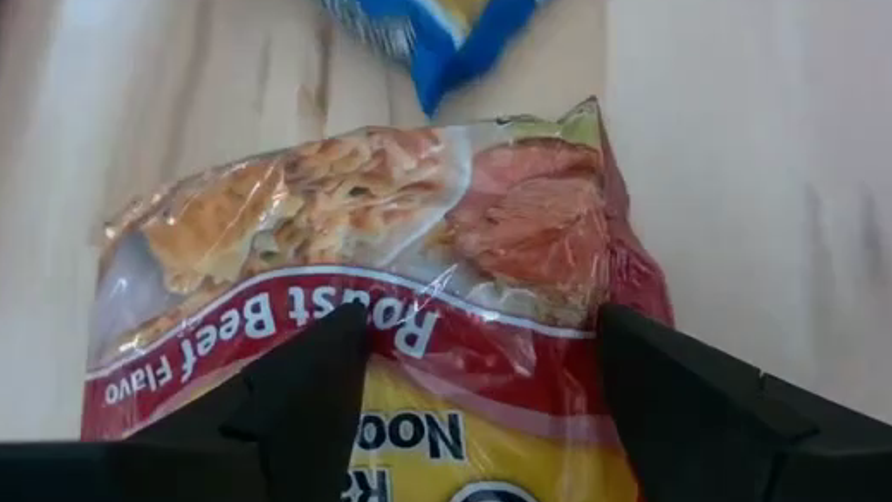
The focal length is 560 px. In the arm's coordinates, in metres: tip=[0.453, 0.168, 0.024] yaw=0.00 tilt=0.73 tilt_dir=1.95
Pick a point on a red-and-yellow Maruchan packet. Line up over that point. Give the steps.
Red-and-yellow Maruchan packet: pixel (452, 226)
Going straight down, the gripper lands at: (481, 331)
Error right in the image ≈ -0.003 m
Error up in the image ≈ 0.020 m
Image right, in the arm's axes = (cos(yaw), sin(yaw)) = (cos(0.00), sin(0.00)) = (1.000, 0.000)
Image up, in the arm's axes = (-sin(yaw), cos(yaw)) = (0.000, 1.000)
Move = error right × image right + error up × image up = -0.003 × (1.000, 0.000) + 0.020 × (0.000, 1.000) = (-0.003, 0.020) m
Target = tip + move = (0.453, 0.168) + (-0.003, 0.020) = (0.450, 0.188) m
Length of the move = √((-0.003)² + 0.020²) = 0.02022 m
Already lined up (within 0.02 m)? 0.02022 ≥ 0.02, so no
